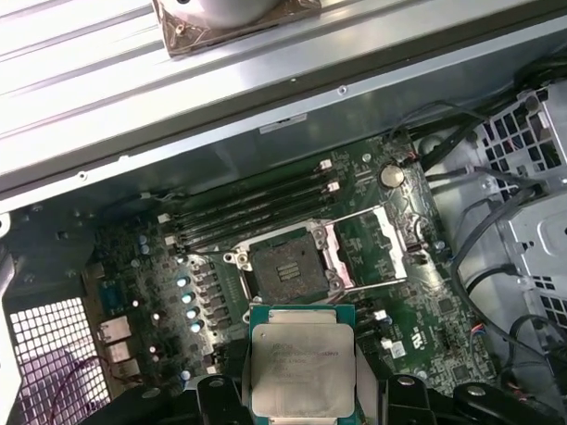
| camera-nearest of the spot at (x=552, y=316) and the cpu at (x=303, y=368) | the cpu at (x=303, y=368) |
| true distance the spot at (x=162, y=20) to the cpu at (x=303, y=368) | 350 mm |
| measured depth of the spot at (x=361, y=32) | 362 mm |
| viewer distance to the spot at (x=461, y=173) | 344 mm |
